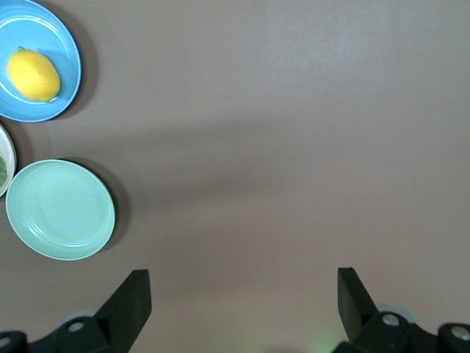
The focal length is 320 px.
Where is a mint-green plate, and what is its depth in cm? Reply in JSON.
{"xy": [61, 212], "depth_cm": 59.6}
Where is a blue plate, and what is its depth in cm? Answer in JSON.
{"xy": [28, 26], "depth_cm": 52.4}
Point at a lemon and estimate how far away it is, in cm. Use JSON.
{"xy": [34, 76], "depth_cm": 48.8}
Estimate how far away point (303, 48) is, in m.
0.533
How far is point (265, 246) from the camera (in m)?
0.616
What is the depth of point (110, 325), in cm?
11.3
